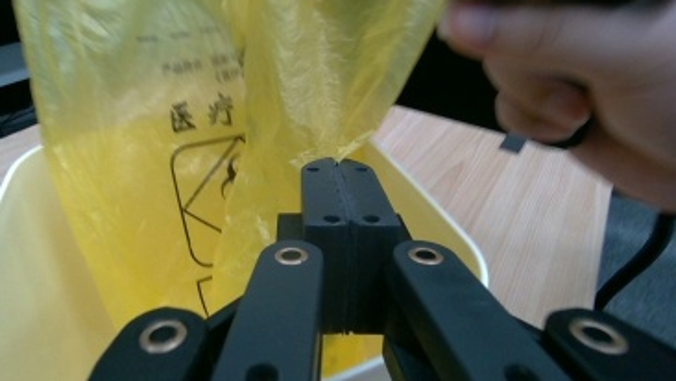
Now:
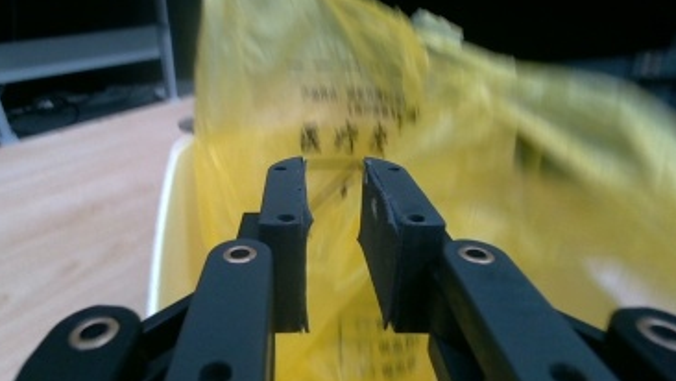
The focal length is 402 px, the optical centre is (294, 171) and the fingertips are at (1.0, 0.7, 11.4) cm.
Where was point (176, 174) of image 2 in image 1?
[12, 184]
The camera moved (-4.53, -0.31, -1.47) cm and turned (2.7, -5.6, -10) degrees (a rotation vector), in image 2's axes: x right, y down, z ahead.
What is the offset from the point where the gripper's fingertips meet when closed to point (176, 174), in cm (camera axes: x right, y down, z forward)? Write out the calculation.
In image 1: (12, 184)
Lens distortion: small
Without the rotation = (12, 184) rotated by (-2.7, 5.6, 10) degrees = (67, 159)
Shift in x = 67 - 176 = -109 px
Pixels from centre = 67 - 294 = -227 px
Depth = (focal length * move right - pixels from centre * move ahead) / shift = (402 * (-4.53) - (-227) * (-1.47)) / (-109) = (-1821.06 - 333.69) / (-109) = -2154.75 / (-109) = 19.8 cm
Right of the camera = (x - centre x) * depth / focal length = (176 - 294) * 19.8 / 402 = -5.8 cm
Down from the camera = (y - centre y) * depth / focal length = (174 - 171) * 19.8 / 402 = 0.1 cm
Offset = (right, down, depth) - fingertips = (-5.8, 0.1, 19.8) - (1.0, 0.7, 11.4) = (-6.8, -0.6, 8.4) cm
If I closed now, would that point be between the fingertips? no
